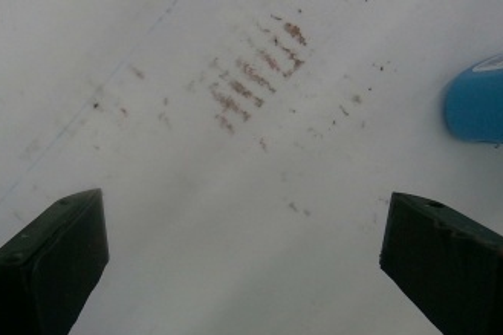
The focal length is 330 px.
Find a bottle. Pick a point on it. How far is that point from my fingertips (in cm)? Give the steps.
Where the fingertips would meet: at (238, 205), depth: about 11.4 cm
Bottle: at (490, 95), depth: about 16.7 cm
Forward = object depth - fingertip depth = 16.7 - 11.4 = 5.3 cm
Right of the fingertips: about 13.2 cm
Down from the fingertips: about -5.2 cm
Distance = sqrt(forward^2 + right^2 + down^2) = sqrt(5.3^2 + 13.2^2 + (-5.2)^2) = 15.1 cm
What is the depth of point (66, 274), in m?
0.073
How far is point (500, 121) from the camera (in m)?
0.162
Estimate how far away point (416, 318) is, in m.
0.232
